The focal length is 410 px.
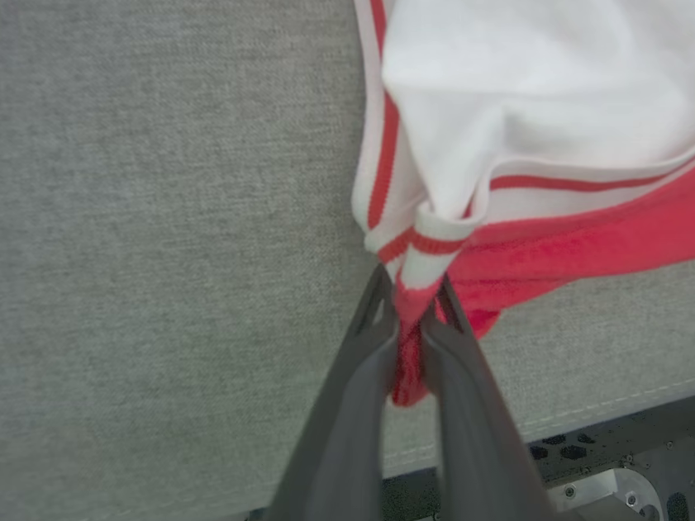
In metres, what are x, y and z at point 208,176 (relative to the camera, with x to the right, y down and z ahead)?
(-0.038, -0.023, 0.115)

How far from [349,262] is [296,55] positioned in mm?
60

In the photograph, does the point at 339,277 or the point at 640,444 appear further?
the point at 640,444

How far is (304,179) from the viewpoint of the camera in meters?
0.116

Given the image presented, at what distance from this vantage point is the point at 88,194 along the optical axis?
0.374ft

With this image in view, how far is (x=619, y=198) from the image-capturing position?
0.107m

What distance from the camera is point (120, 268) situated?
0.117 meters

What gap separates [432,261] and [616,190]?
6.7 centimetres

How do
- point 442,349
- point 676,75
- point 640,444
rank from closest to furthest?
1. point 442,349
2. point 676,75
3. point 640,444

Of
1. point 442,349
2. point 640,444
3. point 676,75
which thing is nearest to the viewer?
point 442,349

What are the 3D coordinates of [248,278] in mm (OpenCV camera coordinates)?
(-28, 5, 119)

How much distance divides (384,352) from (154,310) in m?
0.074

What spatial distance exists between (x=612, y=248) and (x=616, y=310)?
0.024 metres

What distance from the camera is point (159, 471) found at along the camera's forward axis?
127 mm

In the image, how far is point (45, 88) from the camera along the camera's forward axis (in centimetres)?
11.0

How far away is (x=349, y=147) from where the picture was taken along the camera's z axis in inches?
4.54

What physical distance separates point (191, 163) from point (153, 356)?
5.5 cm

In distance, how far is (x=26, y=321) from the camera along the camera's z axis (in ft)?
0.386

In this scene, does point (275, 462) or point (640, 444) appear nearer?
point (275, 462)

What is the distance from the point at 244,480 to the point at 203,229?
0.078 m

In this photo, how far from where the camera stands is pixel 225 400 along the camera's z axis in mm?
124

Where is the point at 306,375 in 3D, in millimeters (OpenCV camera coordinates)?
(-12, 34, 123)

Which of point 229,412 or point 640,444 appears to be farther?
point 640,444
